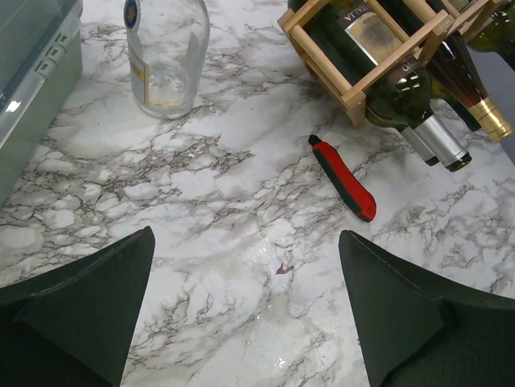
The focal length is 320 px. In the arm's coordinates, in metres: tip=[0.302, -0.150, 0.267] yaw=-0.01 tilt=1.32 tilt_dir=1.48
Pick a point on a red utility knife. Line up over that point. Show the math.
Red utility knife: at (358, 199)
Going straight down, the gripper lands at: (189, 300)
Error right in the picture ≈ 0.233 m
Error up in the picture ≈ 0.149 m
Picture right, in the arm's axes = (cos(yaw), sin(yaw)) = (cos(-0.01), sin(-0.01)) = (1.000, -0.010)
Picture up, in the arm's axes = (-sin(yaw), cos(yaw)) = (0.010, 1.000)
Move = error right × picture right + error up × picture up = 0.233 × (1.000, -0.010) + 0.149 × (0.010, 1.000) = (0.234, 0.147) m
New position = tip + move = (0.302, -0.150) + (0.234, 0.147) = (0.536, -0.003) m
Length of the move = √(0.234² + 0.147²) = 0.276 m
Lined up to begin with (within 0.02 m)? 0.276 ≥ 0.02, so no
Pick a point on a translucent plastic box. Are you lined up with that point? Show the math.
Translucent plastic box: at (40, 30)
Going straight down, the gripper lands at: (189, 300)
Error right in the picture ≈ -0.175 m
Error up in the picture ≈ 0.224 m
Picture right, in the arm's axes = (cos(yaw), sin(yaw)) = (cos(-0.01), sin(-0.01)) = (1.000, -0.010)
Picture up, in the arm's axes = (-sin(yaw), cos(yaw)) = (0.010, 1.000)
Move = error right × picture right + error up × picture up = -0.175 × (1.000, -0.010) + 0.224 × (0.010, 1.000) = (-0.173, 0.226) m
New position = tip + move = (0.302, -0.150) + (-0.173, 0.226) = (0.129, 0.076) m
Length of the move = √((-0.173)² + 0.226²) = 0.285 m
Lined up (within 0.02 m)? 0.285 ≥ 0.02, so no
